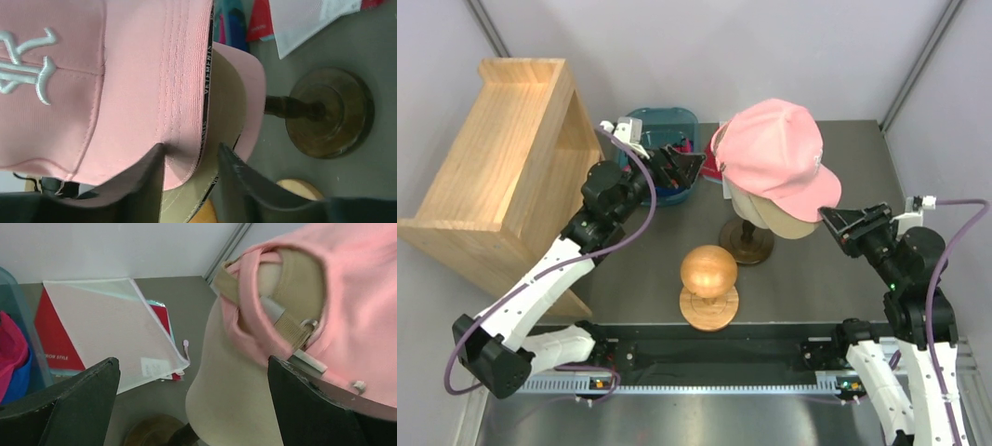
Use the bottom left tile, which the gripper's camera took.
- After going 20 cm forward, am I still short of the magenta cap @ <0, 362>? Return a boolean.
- false
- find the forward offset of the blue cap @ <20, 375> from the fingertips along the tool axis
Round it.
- 11 cm
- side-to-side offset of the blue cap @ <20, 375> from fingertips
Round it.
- left by 25 cm
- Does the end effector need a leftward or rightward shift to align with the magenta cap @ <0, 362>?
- left
